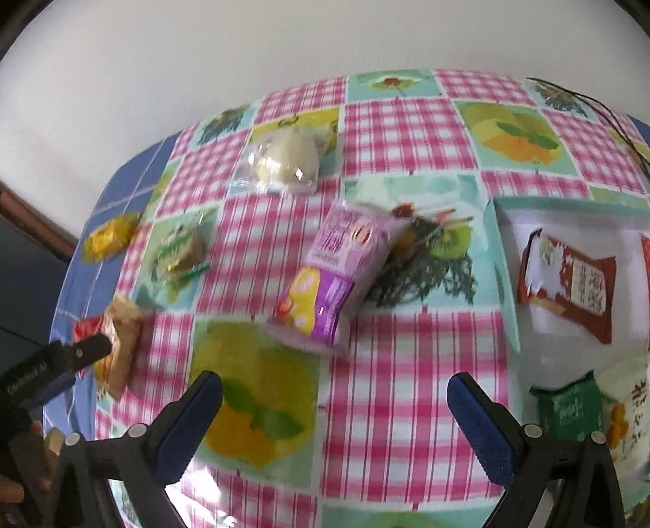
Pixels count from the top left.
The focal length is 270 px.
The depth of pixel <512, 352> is 12 centimeters.
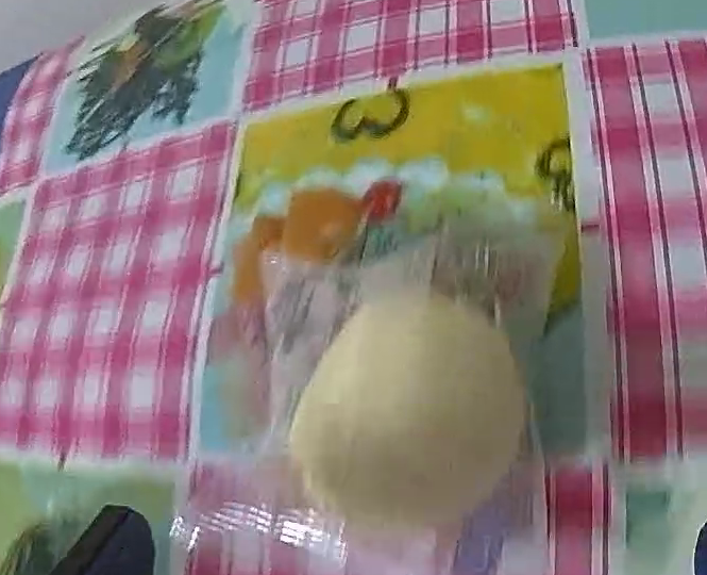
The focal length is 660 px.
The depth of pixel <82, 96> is 30 centimeters.
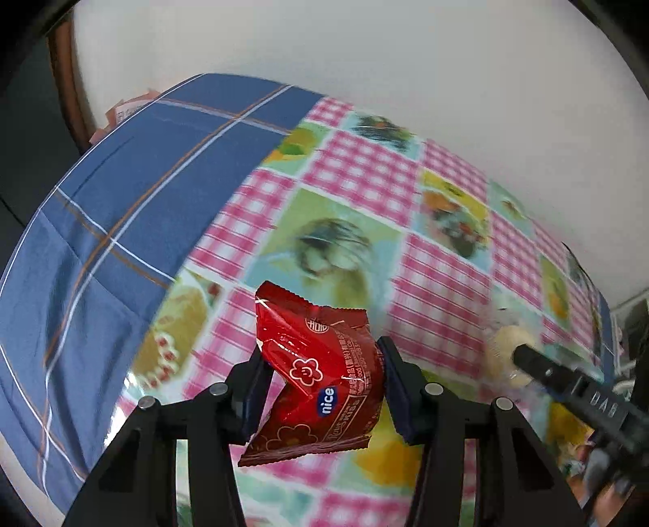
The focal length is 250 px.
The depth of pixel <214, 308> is 18 centimeters.
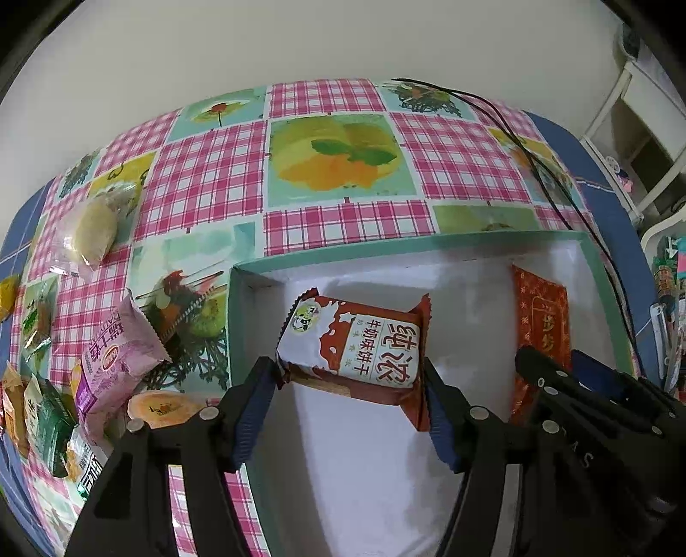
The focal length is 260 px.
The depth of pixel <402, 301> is 16 centimeters.
